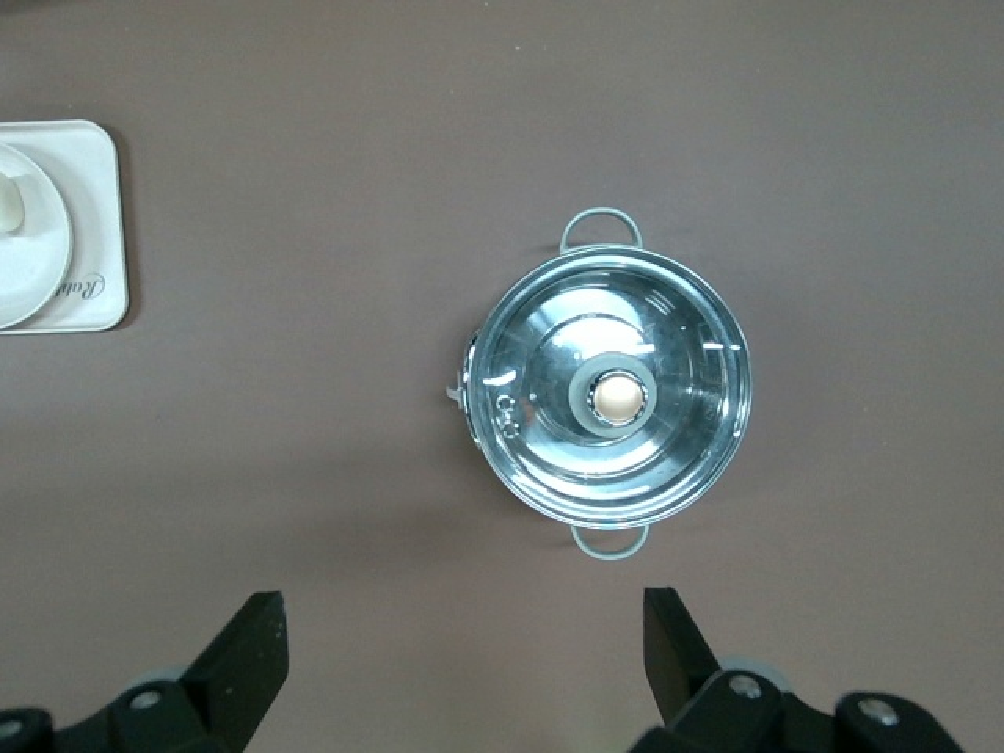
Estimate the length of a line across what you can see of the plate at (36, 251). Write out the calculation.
Actual span ≈ 15.4 cm
Edges: (36, 165), (36, 312)
Span in the image = 312 - 165 = 147 px
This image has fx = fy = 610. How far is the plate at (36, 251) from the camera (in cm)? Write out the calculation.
Distance from the camera = focal length · actual span / span in the image = 610 · 15.4 / 147 = 63.9 cm
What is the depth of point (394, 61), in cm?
62.1
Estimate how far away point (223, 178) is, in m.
0.636
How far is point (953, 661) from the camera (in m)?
0.659
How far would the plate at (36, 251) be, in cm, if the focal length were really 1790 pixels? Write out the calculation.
Distance from the camera = focal length · actual span / span in the image = 1790 · 15.4 / 147 = 187.5 cm
